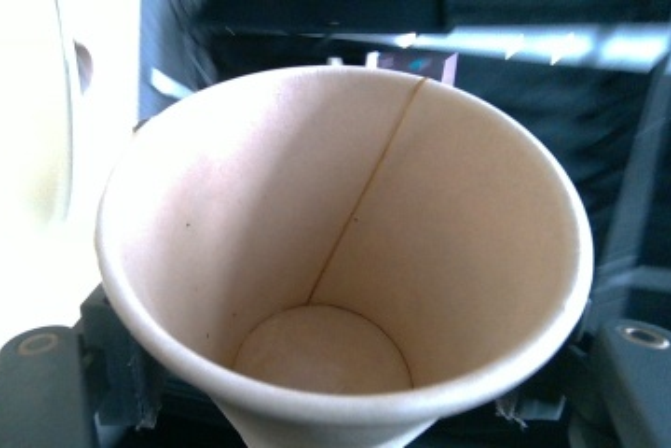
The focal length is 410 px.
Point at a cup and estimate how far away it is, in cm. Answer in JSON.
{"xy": [330, 243], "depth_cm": 15.4}
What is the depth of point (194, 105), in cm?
8.5
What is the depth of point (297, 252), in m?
0.153
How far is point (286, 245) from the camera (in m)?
0.147
